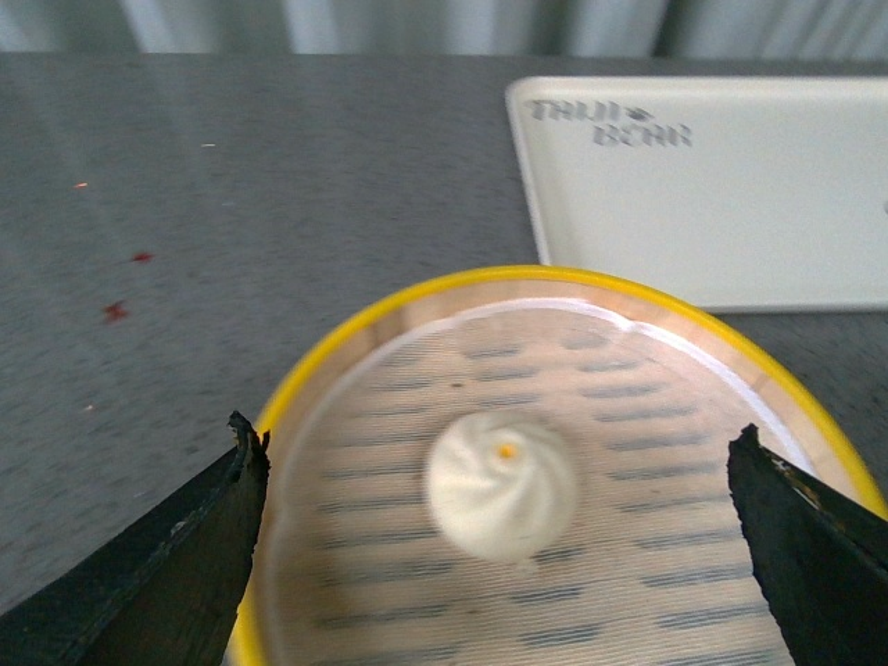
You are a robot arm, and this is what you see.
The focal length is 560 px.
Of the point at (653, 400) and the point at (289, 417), the point at (289, 417) is higher.
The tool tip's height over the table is 6 inches.
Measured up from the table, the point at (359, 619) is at 1 inch.
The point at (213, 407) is 0 inches above the table.
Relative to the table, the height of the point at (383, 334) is 2 inches.
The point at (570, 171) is 0 inches above the table.
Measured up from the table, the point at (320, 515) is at 1 inch.
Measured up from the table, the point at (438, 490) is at 1 inch.
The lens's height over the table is 9 inches.
